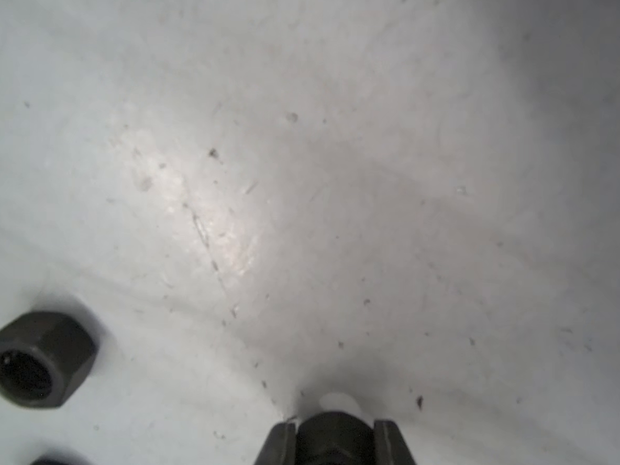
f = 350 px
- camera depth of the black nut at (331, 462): 3.3 inches.
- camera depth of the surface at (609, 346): 3.3 inches.
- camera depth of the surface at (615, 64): 2.6 inches.
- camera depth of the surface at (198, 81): 3.0 inches.
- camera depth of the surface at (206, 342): 3.8 inches.
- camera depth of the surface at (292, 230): 3.3 inches.
